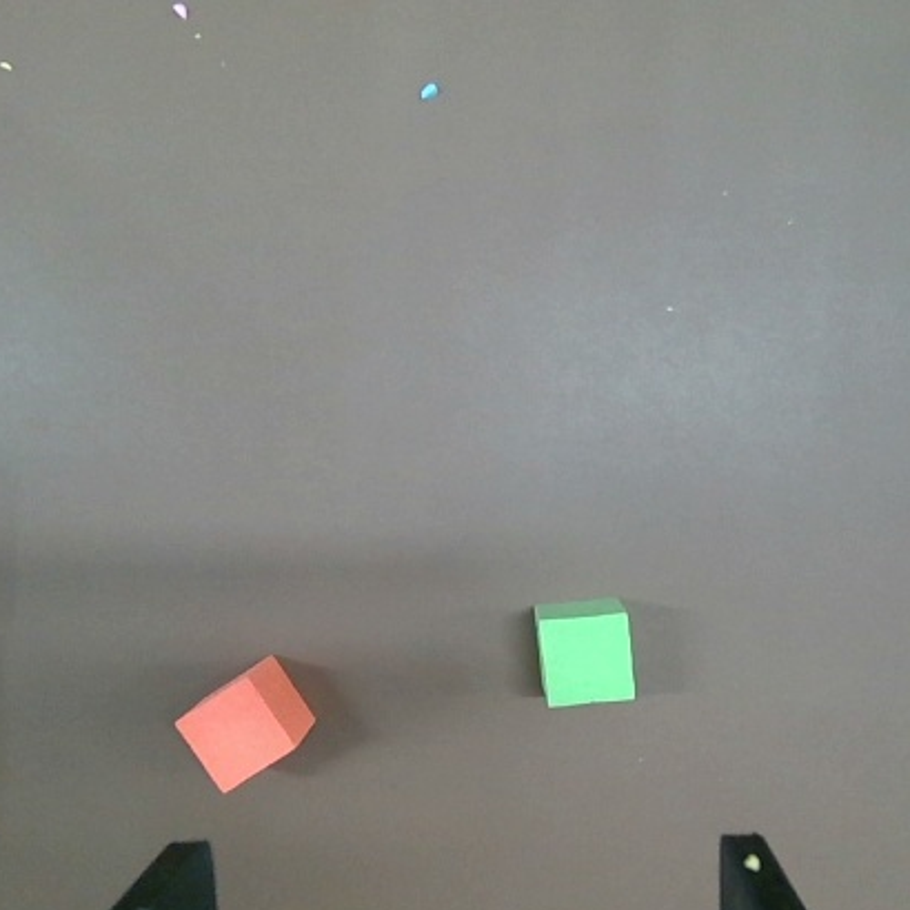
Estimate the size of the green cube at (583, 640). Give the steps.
Physical size ≈ 6.8 cm
Edge pixels: (580, 603), (590, 704)
Size in pixels = √((590 - 580)² + (704 - 603)²) = 101 px
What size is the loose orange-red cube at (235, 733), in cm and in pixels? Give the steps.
Physical size ≈ 7.9 cm
Edge pixels: (198, 758), (298, 692)
Size in pixels = √((298 - 198)² + (758 - 692)²) = 120 px
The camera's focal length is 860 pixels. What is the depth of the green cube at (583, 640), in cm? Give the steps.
Distance = focal length · physical size / size in pixels = 860 · 6.8 / 101 = 57.9 cm
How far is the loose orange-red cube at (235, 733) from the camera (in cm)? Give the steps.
Distance = focal length · physical size / size in pixels = 860 · 7.9 / 120 = 56.6 cm
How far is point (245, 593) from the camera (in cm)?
62.2
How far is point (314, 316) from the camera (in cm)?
59.9
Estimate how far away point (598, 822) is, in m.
0.641
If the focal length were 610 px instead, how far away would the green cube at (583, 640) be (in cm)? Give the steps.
Distance = focal length · physical size / size in pixels = 610 · 6.8 / 101 = 41.1 cm
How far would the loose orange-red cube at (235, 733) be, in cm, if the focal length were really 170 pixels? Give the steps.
Distance = focal length · physical size / size in pixels = 170 · 7.9 / 120 = 11.2 cm
